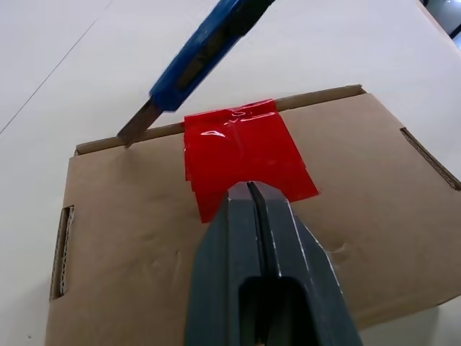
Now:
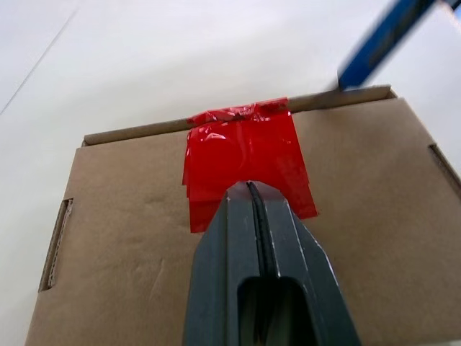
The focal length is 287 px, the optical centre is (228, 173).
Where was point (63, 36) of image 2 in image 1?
[82, 45]
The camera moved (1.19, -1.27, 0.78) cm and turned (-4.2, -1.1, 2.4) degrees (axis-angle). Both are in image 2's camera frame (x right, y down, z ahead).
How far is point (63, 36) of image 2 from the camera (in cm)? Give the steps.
Same point in image 1: (82, 45)
Lens distortion: small
Corrected for the turn = (82, 45) rotated by (4.2, 1.1, -2.4) degrees = (78, 27)
Disparity in x = 78 - 63 = 15 px
Pixels from centre = 78 - 228 = -150 px
Depth = (focal length * move right - pixels from centre * move ahead) / disparity = (287 * 1.19 - (-150) * 0.78) / 15 = (341.53 - (-117)) / 15 = 458.53 / 15 = 30.6 cm
